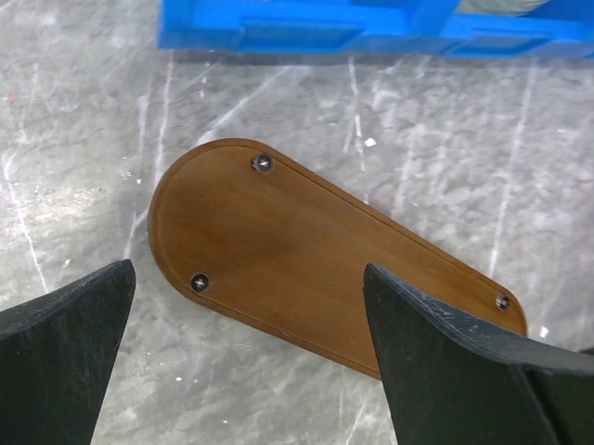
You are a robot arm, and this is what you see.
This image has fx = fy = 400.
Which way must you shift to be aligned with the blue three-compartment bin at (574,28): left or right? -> right
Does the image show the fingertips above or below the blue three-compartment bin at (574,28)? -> below
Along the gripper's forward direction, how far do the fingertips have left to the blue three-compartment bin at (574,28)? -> about 0.205 meters
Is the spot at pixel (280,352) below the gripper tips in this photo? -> yes
